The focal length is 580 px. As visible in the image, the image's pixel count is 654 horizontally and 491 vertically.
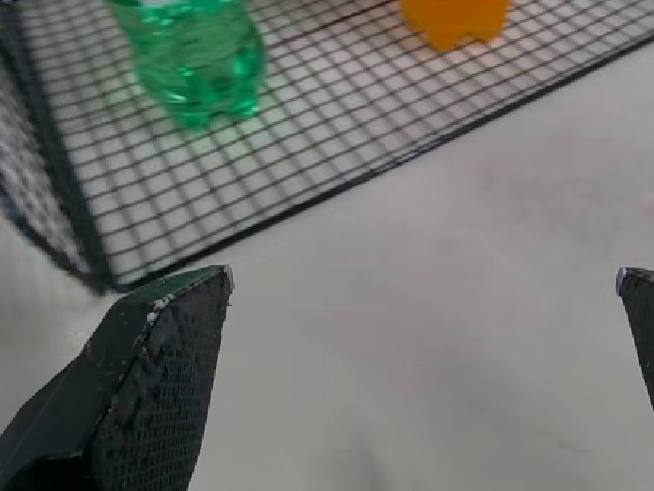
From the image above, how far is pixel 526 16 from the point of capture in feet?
1.009

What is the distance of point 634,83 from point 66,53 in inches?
12.35

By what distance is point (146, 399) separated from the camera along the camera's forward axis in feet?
0.229

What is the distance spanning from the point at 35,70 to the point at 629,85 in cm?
32.2

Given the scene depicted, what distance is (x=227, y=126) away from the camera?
28.7 cm

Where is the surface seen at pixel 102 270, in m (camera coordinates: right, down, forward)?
(-0.091, 0.010, 0.241)

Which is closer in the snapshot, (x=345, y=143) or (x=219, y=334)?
(x=219, y=334)

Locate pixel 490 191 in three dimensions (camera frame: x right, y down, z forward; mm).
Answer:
(67, -22, 232)

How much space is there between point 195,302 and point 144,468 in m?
0.026

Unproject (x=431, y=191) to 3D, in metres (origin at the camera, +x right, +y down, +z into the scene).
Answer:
(0.044, -0.023, 0.237)

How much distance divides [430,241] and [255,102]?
125 millimetres

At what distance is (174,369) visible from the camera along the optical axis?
7.8 cm

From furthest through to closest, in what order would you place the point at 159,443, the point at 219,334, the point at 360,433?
1. the point at 360,433
2. the point at 219,334
3. the point at 159,443

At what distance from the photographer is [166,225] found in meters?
0.250

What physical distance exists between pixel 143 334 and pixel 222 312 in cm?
3.3

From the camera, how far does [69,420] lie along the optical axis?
6.1cm

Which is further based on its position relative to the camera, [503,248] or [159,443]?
[503,248]

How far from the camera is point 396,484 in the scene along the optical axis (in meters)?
0.166

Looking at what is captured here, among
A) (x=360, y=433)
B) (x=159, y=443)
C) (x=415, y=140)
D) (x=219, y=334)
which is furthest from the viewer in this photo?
(x=415, y=140)

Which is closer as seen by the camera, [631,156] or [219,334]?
[219,334]

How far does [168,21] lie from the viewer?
0.251 m

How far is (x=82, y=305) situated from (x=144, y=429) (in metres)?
0.177

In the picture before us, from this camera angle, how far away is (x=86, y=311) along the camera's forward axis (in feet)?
0.747
